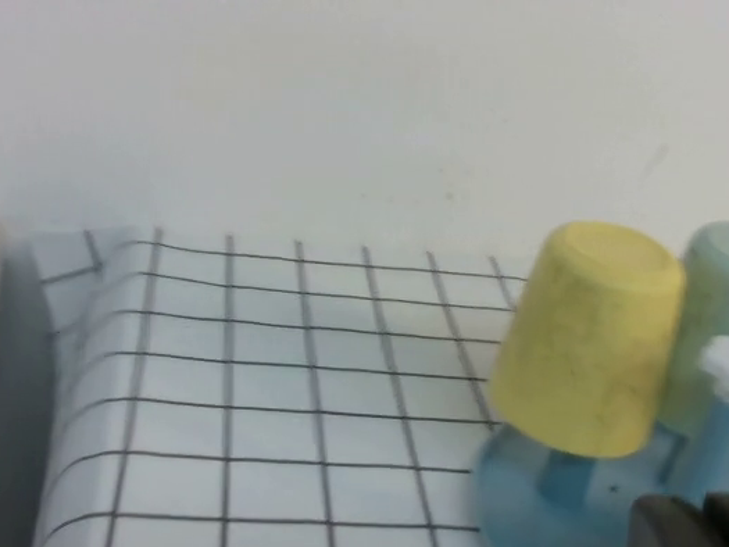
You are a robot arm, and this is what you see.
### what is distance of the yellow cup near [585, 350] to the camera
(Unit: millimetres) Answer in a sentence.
The yellow cup near [585, 350] appears at a camera distance of 358 mm.

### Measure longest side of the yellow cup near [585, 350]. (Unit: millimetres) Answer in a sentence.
Lengthwise, the yellow cup near [585, 350] comes in at around 103 mm.

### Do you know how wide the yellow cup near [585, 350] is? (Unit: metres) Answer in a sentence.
The width of the yellow cup near [585, 350] is 0.068 m.

